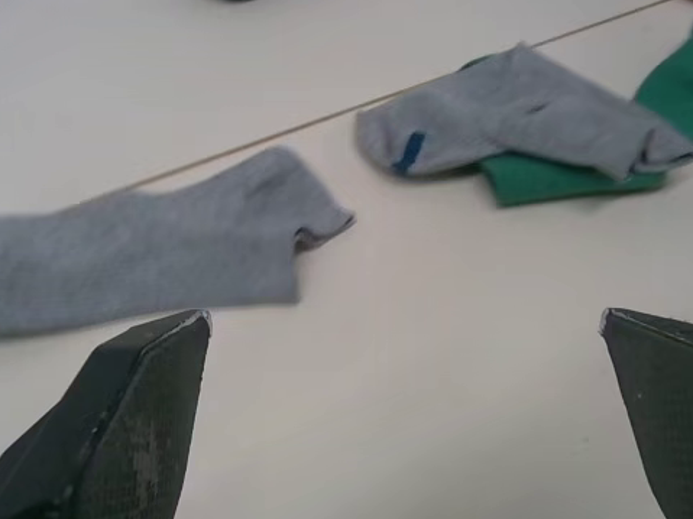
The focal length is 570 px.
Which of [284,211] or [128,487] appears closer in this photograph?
[128,487]

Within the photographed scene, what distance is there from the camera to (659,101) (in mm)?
317

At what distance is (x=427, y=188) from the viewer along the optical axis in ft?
0.934

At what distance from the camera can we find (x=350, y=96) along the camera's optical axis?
0.354 metres

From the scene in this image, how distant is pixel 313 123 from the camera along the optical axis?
0.335 m

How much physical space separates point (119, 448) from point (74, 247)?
0.754ft

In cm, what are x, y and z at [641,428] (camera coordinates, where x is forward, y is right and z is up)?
(8.9, 4.7, -2.7)

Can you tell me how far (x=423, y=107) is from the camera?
0.316 meters

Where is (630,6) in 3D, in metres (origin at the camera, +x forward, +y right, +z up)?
(0.421, 0.211, 0.188)

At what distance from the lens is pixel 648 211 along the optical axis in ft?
0.863

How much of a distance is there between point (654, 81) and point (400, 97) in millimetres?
149

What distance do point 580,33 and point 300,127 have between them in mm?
215

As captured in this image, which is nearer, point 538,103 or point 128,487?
point 128,487

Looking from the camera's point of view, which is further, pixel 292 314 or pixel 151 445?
pixel 292 314

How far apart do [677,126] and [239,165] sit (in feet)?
0.770

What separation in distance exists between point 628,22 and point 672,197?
19.7 cm

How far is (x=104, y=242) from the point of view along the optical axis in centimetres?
27.1

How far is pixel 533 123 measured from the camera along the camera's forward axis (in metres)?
0.269

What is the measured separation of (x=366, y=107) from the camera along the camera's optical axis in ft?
1.133

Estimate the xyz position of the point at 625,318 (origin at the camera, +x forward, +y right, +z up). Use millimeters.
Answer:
(92, 46, -10)

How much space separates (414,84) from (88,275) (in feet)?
0.727
